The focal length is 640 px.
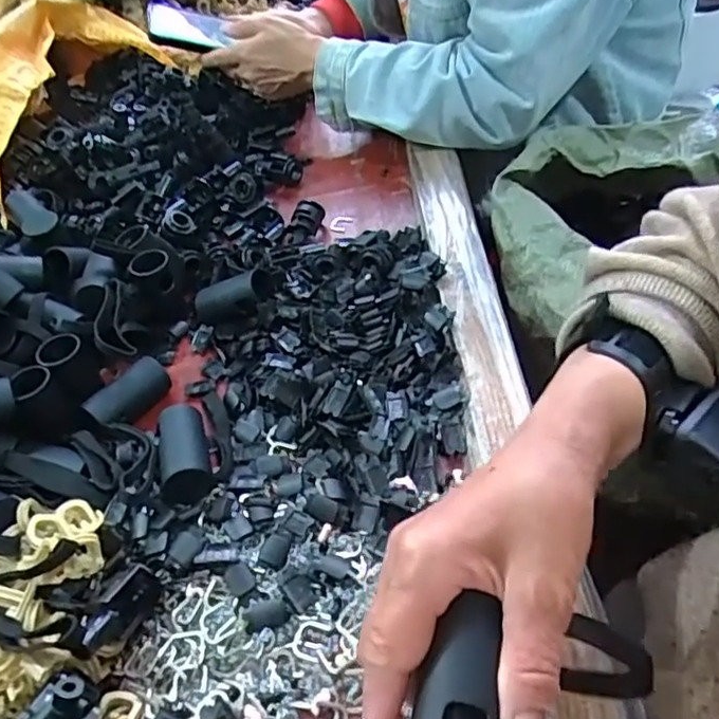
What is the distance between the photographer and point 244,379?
46.1cm

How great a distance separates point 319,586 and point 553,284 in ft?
0.94

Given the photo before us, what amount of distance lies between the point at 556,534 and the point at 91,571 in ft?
0.90

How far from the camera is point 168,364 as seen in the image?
0.50 metres

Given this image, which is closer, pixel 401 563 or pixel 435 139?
pixel 401 563

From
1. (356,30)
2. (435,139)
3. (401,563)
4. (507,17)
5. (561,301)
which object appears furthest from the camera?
(356,30)

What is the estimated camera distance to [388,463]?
0.40 metres

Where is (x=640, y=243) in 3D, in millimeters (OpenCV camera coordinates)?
(146, -60, 335)

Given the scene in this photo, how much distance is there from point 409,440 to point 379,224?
0.842 ft

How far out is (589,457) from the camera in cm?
25.3

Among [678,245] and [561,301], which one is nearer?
[678,245]

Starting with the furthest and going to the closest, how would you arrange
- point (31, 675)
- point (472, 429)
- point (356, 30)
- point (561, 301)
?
point (356, 30) > point (561, 301) > point (472, 429) > point (31, 675)

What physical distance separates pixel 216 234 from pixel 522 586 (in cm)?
45.5

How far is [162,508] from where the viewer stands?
1.285ft

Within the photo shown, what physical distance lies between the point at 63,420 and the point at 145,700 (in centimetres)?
20.1

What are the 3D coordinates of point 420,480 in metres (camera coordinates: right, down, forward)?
(0.036, 0.072, 0.387)

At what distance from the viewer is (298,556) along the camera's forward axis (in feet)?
1.18

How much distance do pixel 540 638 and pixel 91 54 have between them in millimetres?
881

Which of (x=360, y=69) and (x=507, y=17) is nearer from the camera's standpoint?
(x=507, y=17)

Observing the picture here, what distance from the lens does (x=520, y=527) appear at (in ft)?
0.75

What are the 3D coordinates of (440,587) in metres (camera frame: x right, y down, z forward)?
(0.028, 0.078, 0.223)

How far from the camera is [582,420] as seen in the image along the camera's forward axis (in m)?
0.26

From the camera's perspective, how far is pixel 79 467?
0.40 metres
